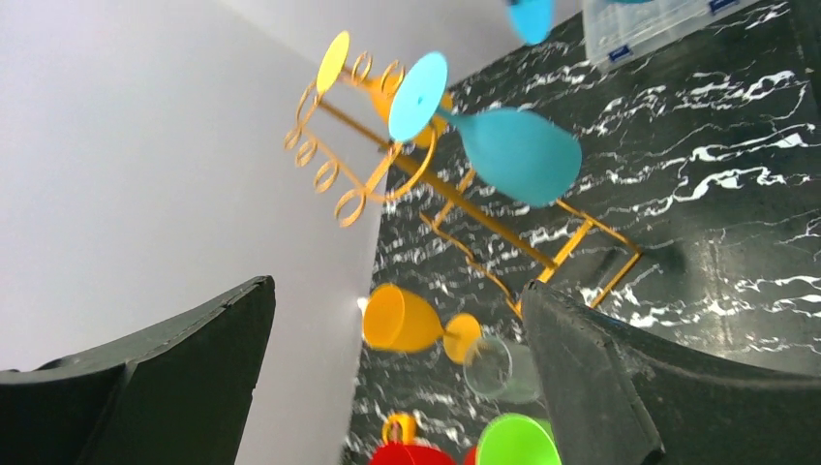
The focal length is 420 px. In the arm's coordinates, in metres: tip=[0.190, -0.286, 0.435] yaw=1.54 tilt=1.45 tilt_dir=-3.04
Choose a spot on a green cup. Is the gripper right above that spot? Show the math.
Green cup: pixel (517, 443)
Spot straight below the gripper: (715, 402)
Offset right in the image: about -0.143 m
Offset up in the image: about -0.032 m
Image right, in the arm's axes = (cos(yaw), sin(yaw)) = (cos(1.54), sin(1.54)) = (0.031, 1.000)
Image up, in the arm's axes = (-sin(yaw), cos(yaw)) = (-1.000, 0.031)
Move = offset right * image right + offset up * image up = -0.143 * (0.031, 1.000) + (-0.032) * (-1.000, 0.031) = (0.028, -0.144) m
Goal = tip + move = (0.190, -0.286) + (0.028, -0.144) = (0.218, -0.430) m
Length of the move = sqrt(0.028^2 + (-0.144)^2) = 0.147 m
Lined up (within 0.02 m)? 0.147 >= 0.02, so no
